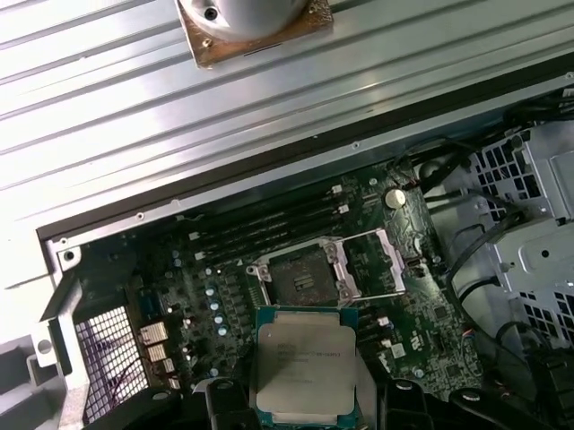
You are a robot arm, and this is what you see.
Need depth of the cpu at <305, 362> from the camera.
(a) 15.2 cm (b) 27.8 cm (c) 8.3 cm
(a) 15.2 cm
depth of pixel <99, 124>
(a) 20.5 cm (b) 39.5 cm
(b) 39.5 cm
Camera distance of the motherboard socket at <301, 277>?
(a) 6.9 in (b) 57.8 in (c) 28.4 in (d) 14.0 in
(d) 14.0 in
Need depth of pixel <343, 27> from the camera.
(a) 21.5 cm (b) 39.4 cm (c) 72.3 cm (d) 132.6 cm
(b) 39.4 cm
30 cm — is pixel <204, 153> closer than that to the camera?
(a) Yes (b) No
(b) No
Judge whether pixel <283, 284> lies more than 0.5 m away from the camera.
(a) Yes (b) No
(b) No
